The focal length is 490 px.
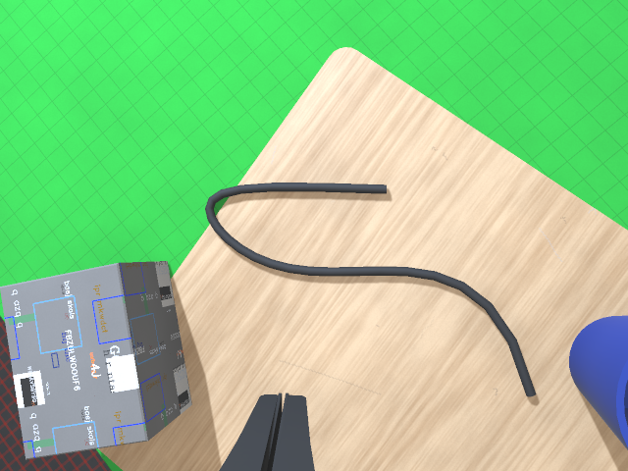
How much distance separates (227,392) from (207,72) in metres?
0.200

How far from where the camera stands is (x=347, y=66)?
29.6 centimetres

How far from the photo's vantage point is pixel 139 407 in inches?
9.53

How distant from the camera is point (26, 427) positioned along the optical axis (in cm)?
24.9

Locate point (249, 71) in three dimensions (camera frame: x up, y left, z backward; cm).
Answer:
(10.3, 4.0, -30.5)

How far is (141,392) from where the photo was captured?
245 millimetres

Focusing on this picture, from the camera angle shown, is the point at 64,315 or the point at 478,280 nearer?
the point at 64,315

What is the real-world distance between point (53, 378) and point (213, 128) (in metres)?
0.167

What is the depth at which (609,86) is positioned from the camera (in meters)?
0.277

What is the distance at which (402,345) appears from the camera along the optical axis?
0.286 m

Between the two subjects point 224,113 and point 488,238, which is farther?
point 224,113

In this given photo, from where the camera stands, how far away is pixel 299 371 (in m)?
0.293

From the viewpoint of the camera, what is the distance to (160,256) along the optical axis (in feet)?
1.010

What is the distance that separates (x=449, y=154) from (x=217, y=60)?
15.6 cm

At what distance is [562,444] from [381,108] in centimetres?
21.7

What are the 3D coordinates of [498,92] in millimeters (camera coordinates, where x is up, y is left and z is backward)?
(83, -108, -285)

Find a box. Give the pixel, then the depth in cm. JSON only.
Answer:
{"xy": [95, 357], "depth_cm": 24.6}
